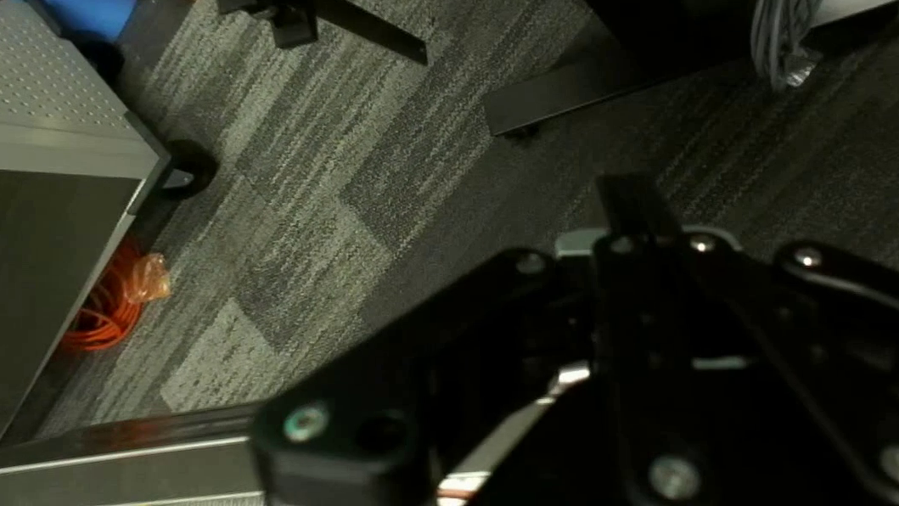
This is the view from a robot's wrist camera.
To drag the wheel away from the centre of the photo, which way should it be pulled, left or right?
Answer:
left
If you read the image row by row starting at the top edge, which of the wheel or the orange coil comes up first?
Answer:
the wheel
